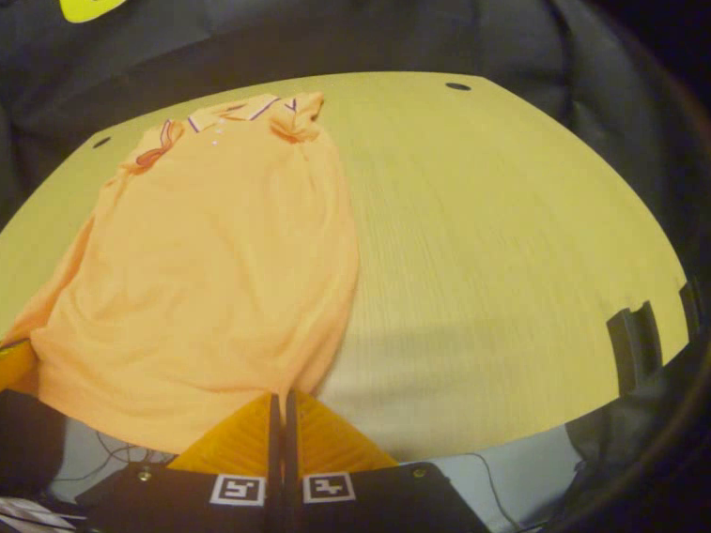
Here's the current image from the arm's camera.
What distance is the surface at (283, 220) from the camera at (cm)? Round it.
around 24 centimeters
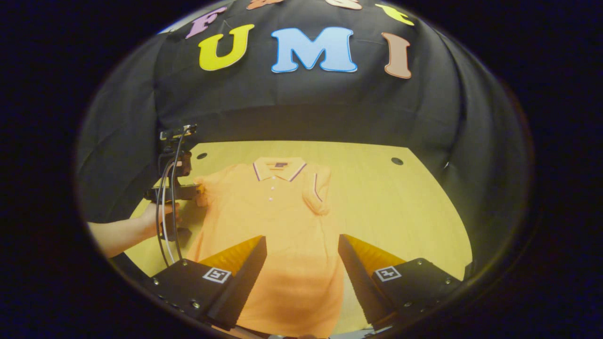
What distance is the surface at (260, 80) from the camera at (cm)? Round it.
around 49 centimeters
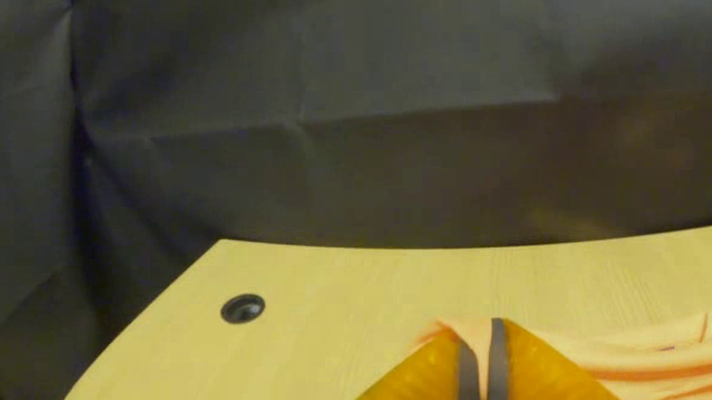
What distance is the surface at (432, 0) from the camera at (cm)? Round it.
around 35 centimeters
